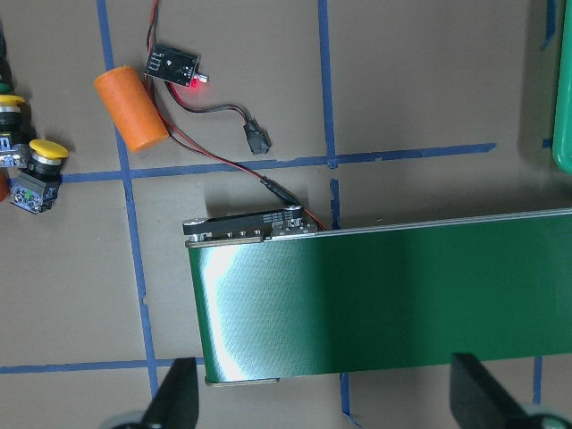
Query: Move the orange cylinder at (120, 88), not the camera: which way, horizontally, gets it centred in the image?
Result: right
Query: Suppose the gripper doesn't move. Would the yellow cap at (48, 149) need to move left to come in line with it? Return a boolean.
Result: false
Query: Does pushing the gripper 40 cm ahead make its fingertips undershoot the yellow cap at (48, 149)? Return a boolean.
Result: false
